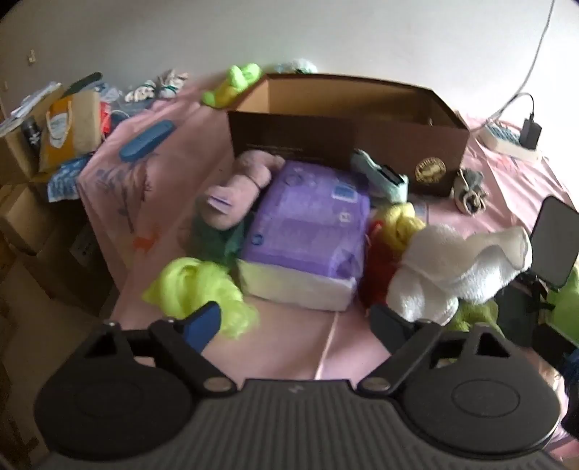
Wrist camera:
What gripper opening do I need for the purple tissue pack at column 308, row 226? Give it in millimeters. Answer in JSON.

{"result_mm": 102}

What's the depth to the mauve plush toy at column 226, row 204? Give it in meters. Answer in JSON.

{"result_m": 0.228}

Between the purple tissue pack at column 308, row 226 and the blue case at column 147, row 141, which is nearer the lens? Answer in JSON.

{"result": "purple tissue pack"}

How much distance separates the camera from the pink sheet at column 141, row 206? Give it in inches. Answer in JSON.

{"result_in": 16.1}

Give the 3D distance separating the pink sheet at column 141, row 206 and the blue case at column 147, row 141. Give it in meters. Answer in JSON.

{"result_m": 0.185}

